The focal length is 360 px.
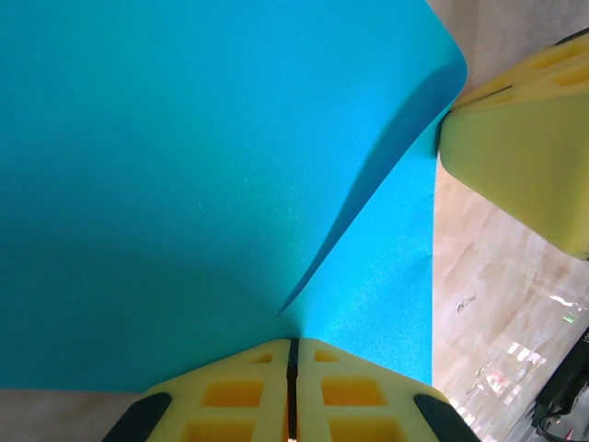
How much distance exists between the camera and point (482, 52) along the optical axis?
0.098 m

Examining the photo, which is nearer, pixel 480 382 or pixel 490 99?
pixel 490 99

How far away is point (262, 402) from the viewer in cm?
6.1

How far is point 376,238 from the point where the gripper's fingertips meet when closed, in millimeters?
38

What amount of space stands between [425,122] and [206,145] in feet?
0.197

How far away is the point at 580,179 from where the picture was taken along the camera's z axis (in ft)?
0.219

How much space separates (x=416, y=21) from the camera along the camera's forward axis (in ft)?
0.263

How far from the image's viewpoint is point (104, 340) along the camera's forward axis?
0.204 feet

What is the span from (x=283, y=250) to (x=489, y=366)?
0.586 ft

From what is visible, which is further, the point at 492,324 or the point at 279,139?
the point at 492,324

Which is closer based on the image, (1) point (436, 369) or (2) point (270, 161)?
(2) point (270, 161)

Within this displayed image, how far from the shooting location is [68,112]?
49 mm

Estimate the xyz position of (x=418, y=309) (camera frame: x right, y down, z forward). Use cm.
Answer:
(4.4, 2.9, 12.2)

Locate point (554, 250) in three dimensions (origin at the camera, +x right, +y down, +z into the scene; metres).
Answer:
(0.147, 0.014, 0.198)

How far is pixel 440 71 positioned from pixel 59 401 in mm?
108

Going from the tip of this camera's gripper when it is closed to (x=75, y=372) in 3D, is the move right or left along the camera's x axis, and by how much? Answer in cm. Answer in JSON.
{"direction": "left", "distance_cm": 3.7}

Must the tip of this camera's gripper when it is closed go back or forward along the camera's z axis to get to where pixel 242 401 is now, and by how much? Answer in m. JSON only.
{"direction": "back", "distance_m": 0.022}

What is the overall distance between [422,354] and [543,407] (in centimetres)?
27.6

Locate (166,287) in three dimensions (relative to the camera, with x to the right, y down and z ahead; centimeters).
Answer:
(-2.3, 1.2, 6.7)

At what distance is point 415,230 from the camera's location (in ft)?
0.350

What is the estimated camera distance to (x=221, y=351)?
80 millimetres

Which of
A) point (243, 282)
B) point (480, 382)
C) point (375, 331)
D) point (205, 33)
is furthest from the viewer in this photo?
point (480, 382)

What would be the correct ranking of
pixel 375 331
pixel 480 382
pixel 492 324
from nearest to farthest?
1. pixel 375 331
2. pixel 492 324
3. pixel 480 382

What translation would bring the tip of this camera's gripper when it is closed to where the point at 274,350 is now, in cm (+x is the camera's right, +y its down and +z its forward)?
(-0.4, -0.6, -1.2)

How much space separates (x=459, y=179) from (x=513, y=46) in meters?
0.048

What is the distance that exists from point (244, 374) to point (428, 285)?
75mm

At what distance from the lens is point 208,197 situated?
66 mm
